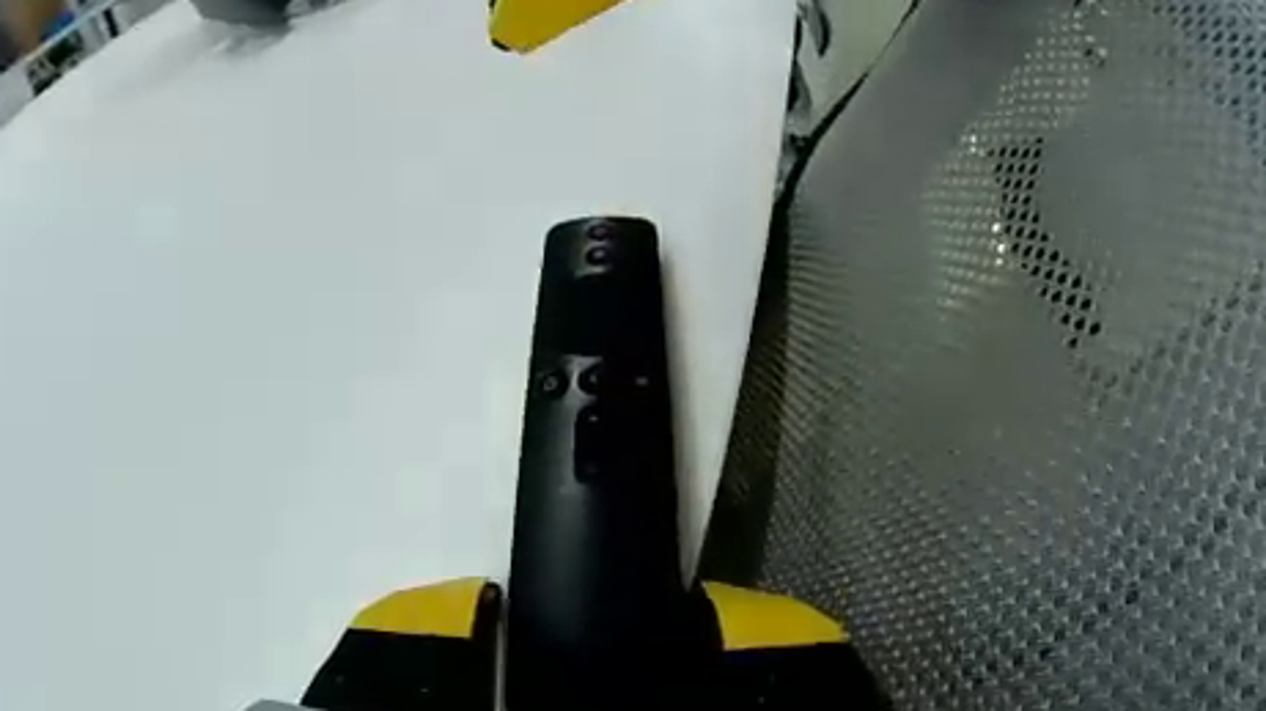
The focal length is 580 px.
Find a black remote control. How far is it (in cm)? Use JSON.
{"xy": [594, 588], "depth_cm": 10.7}
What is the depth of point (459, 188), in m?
0.238
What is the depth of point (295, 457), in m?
0.152
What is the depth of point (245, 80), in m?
0.368
